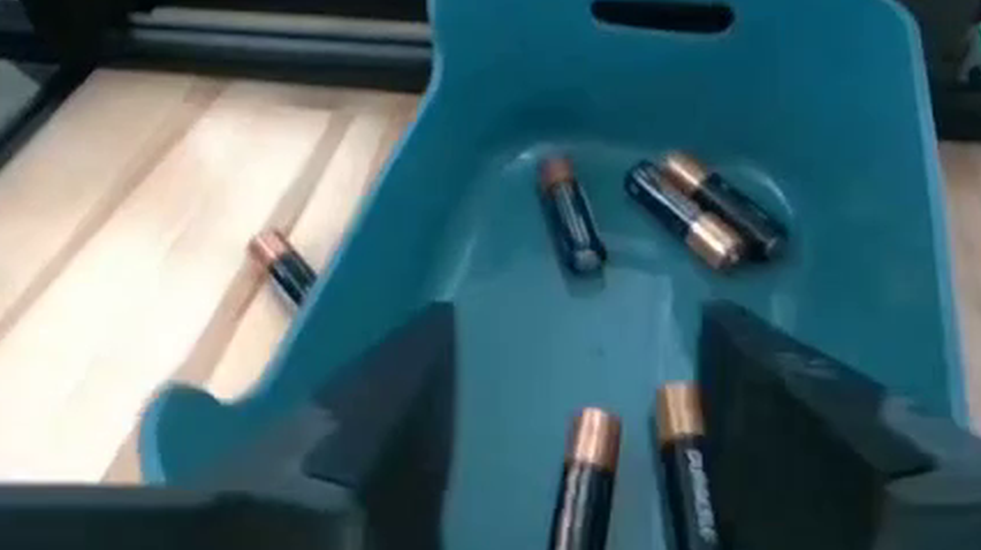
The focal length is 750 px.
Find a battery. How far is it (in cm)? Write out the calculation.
Pixel: (698, 182)
Endpoints: (668, 153), (780, 251)
Size in pixels = sqrt((780 - 668)^2 + (251 - 153)^2) = 149 px
True size ≈ 5.2 cm
Distance from the camera = focal length * true size / size in pixels = 750 * 5.2 / 149 = 26.2 cm
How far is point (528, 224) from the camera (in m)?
0.265
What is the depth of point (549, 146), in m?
0.283
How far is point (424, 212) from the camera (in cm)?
23.9
